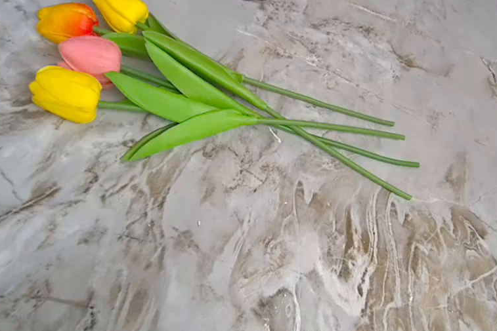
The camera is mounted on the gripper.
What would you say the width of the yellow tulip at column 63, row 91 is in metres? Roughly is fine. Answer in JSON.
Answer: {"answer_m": 0.03}
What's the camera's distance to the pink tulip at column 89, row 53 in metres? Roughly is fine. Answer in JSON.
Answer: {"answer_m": 0.32}
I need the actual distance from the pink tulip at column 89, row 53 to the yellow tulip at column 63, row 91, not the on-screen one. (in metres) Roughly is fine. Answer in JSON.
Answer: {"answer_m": 0.03}
